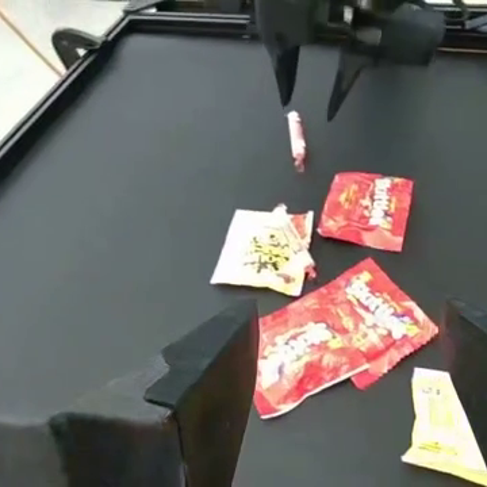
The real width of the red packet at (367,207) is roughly 3 inches.
